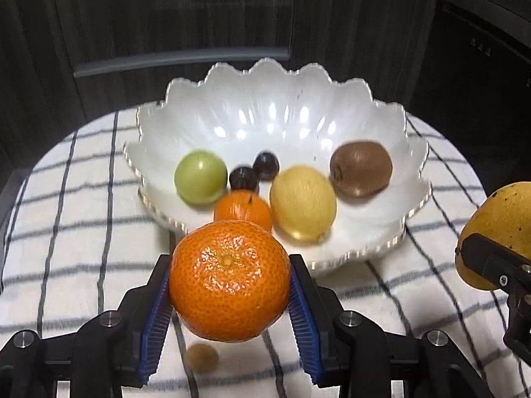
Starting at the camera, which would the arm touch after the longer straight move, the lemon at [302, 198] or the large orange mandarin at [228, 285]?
the lemon
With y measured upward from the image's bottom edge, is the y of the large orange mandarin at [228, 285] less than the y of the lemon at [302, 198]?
yes
